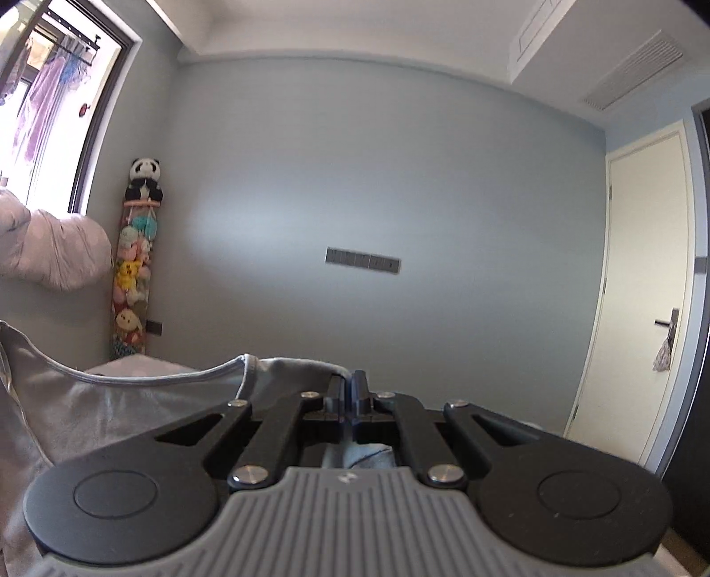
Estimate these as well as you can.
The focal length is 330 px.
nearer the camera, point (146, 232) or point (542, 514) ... point (542, 514)
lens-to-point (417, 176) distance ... 1.84 m
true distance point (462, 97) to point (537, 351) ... 1.69 m
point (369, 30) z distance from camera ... 1.71 m
